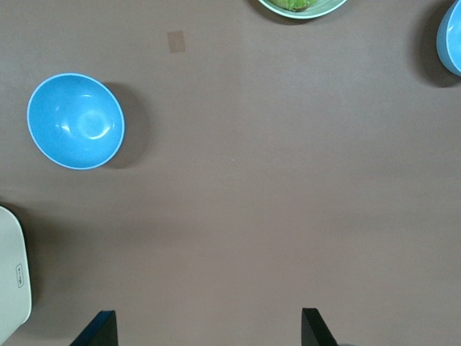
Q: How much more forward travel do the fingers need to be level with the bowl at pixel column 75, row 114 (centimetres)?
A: 33.5 centimetres.
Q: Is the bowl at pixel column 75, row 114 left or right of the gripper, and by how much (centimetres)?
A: Left 23.2 centimetres.
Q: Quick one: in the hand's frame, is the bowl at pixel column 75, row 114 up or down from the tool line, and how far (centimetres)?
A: Up 16.2 centimetres.
